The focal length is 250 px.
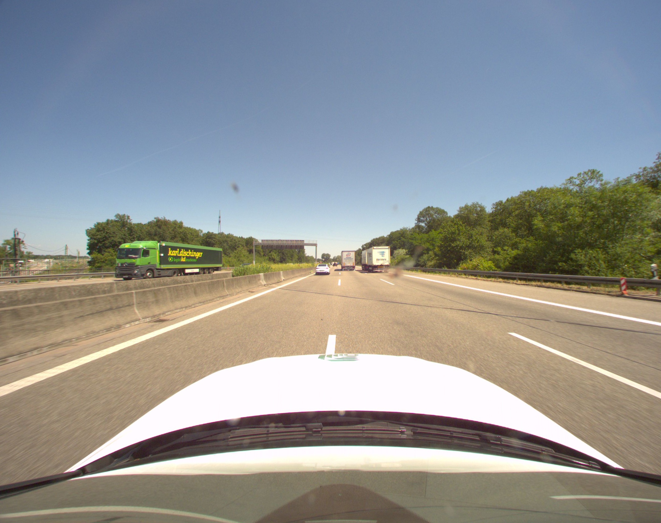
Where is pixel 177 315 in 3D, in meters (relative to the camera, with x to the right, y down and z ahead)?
(-4.65, 1.62, 7.31)

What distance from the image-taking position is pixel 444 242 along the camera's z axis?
124 ft

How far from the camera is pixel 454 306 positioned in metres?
8.16

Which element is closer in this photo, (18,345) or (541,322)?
(18,345)

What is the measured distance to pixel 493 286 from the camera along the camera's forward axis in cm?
1469

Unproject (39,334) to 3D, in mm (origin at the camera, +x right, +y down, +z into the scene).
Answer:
(-5279, 1312, 4424)

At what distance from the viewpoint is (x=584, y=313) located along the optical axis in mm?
6786

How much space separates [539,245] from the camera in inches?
691

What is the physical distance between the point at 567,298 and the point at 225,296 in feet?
46.2

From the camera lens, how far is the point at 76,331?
16.4 feet

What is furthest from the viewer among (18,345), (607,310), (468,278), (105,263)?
(105,263)

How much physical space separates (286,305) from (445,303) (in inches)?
224

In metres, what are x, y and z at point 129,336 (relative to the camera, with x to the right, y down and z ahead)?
(-4.36, 1.59, 5.24)

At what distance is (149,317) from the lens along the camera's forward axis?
267 inches

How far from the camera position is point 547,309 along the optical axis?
7466 millimetres

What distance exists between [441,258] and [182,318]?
34.8 meters

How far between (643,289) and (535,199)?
4630 cm

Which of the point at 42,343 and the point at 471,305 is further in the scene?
the point at 471,305

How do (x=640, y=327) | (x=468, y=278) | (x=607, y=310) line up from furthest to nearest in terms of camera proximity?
1. (x=468, y=278)
2. (x=607, y=310)
3. (x=640, y=327)

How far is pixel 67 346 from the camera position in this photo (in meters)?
4.61

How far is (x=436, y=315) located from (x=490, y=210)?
3381 inches

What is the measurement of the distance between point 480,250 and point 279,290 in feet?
106

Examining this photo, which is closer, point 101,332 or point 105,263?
point 101,332
